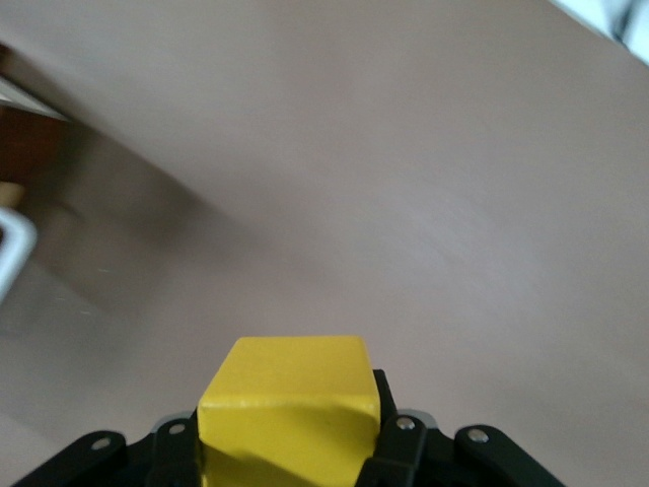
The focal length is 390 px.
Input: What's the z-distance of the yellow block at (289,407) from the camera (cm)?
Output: 10.5
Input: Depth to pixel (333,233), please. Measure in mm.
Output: 437
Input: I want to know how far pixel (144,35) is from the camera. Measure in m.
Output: 0.413
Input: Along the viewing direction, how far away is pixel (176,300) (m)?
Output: 0.447
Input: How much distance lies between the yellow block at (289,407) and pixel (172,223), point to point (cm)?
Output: 37.5
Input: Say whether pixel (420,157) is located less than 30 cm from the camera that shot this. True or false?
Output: false
